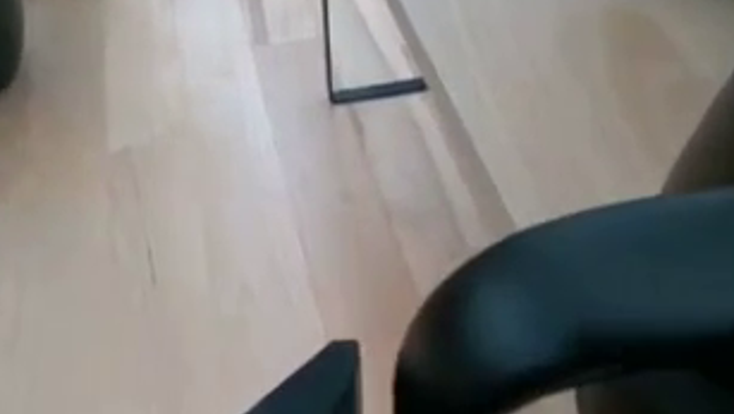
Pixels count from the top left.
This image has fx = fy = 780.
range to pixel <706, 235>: 0.09 m
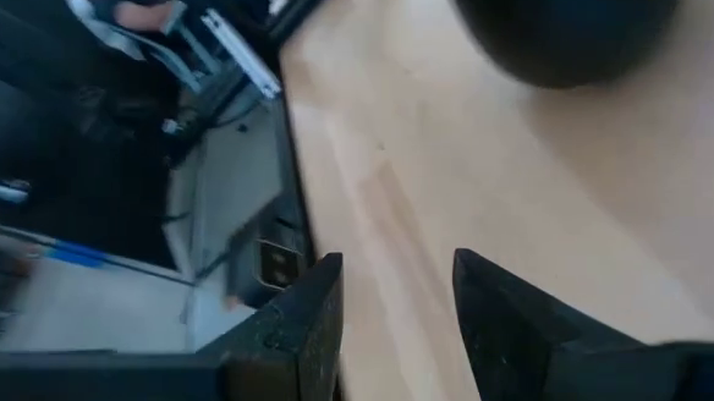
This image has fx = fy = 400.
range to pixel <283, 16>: 0.61 m
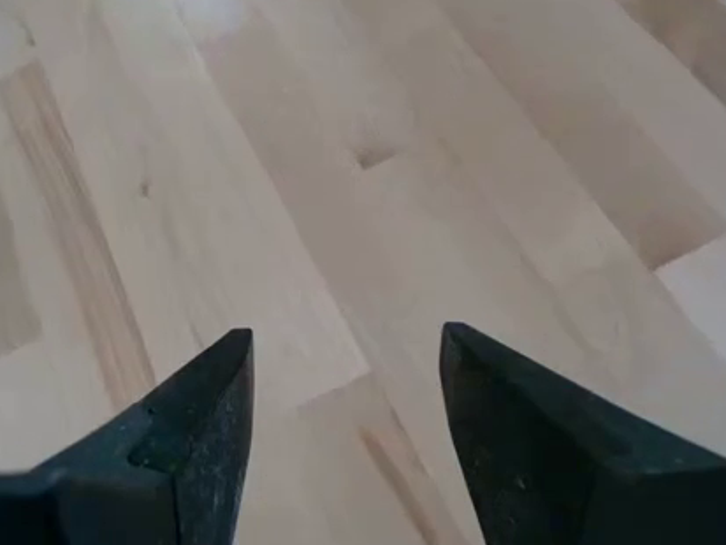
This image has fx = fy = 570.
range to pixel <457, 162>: 0.31 m
